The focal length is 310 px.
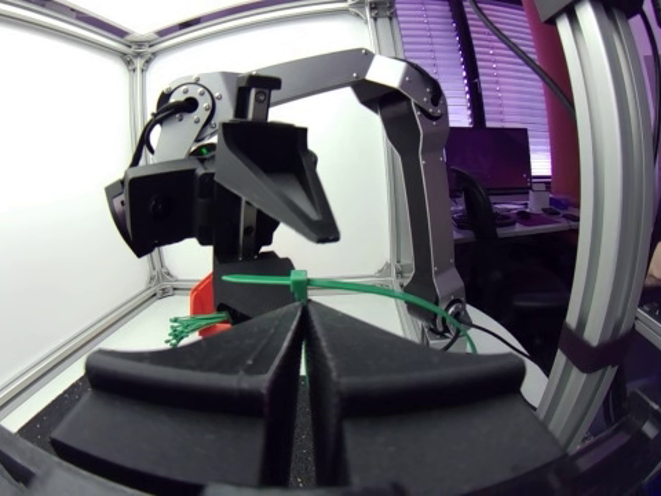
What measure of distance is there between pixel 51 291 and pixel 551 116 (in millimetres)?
2746

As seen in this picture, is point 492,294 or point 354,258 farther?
point 492,294

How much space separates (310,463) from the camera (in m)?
0.30

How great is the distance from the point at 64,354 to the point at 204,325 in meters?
0.35

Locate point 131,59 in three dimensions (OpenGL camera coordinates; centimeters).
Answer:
(-59.8, 56.7, -67.7)

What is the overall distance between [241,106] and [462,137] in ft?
5.87

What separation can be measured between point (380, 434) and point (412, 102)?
33.3 centimetres

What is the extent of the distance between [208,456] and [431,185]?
0.36m

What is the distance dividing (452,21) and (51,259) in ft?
9.89

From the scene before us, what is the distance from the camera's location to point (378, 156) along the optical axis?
0.77m

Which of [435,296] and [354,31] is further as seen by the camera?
[354,31]

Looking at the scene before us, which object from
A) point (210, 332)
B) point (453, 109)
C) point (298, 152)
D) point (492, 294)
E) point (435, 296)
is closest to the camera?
point (298, 152)

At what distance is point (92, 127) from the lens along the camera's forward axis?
0.59 m

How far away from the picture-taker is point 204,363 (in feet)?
0.15

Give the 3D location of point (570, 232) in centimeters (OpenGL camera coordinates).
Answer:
(141.1, 5.9, -142.6)

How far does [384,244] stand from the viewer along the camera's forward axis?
82.5cm

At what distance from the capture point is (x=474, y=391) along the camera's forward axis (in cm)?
4.2

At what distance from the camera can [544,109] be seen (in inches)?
85.21

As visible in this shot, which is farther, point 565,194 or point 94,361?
point 565,194

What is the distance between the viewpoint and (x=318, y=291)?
0.84m

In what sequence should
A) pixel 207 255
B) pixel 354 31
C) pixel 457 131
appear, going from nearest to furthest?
pixel 354 31
pixel 207 255
pixel 457 131

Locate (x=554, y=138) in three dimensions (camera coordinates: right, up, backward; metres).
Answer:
(1.666, 0.751, -1.754)

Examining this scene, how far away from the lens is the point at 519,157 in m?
1.62
